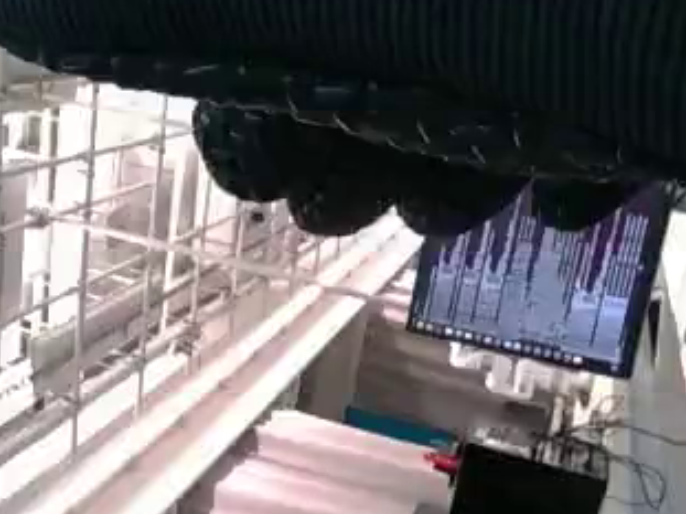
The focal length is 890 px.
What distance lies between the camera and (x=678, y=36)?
0.058 m

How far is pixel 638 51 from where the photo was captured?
0.059m

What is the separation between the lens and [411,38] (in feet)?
0.209

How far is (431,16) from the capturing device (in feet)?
0.206
